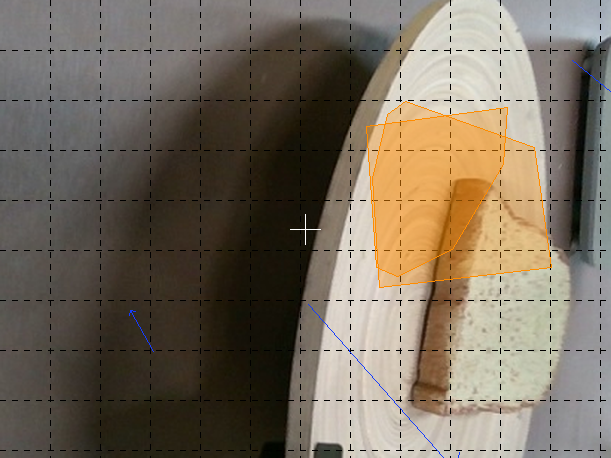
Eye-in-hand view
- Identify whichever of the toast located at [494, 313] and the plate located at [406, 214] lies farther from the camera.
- The toast, by depth.
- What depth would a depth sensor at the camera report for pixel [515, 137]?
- The depth is 31.4 cm.
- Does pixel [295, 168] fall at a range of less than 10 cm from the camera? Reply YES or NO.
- NO
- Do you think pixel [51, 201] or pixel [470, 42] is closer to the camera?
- That would be pixel [51, 201].
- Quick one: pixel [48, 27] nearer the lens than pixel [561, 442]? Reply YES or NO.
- YES
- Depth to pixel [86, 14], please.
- Its depth is about 14.9 cm.
